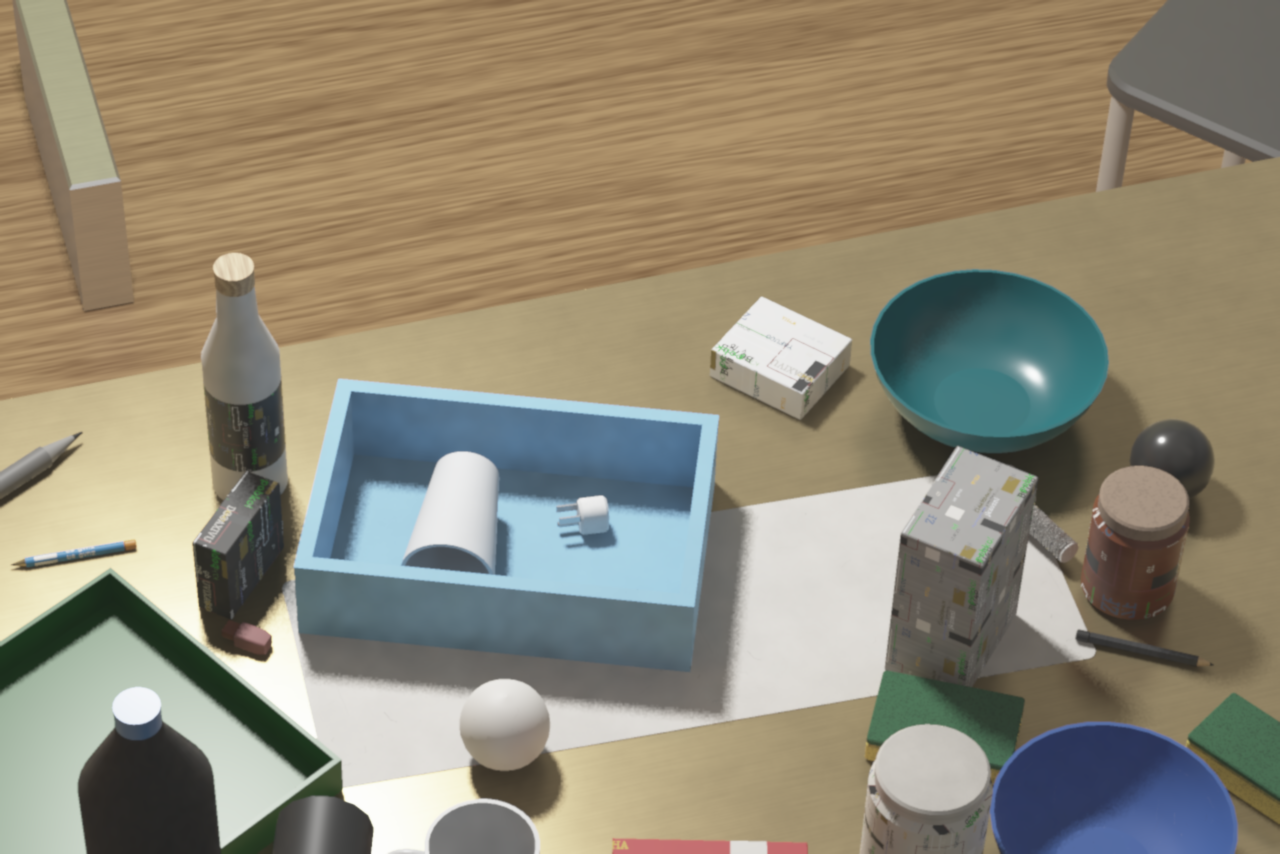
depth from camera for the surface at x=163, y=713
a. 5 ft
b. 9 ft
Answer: b
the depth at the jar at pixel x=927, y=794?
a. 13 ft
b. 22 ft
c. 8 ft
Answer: c
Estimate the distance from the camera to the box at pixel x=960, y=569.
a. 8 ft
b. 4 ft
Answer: a
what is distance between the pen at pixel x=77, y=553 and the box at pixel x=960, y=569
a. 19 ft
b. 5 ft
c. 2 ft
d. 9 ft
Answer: c
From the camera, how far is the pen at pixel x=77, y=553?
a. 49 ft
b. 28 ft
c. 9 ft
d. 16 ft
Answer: c
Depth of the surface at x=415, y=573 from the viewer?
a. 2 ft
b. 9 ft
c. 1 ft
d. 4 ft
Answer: b
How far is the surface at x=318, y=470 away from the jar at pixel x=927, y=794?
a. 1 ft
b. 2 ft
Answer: b
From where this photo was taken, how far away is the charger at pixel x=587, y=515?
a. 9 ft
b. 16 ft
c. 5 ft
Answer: a
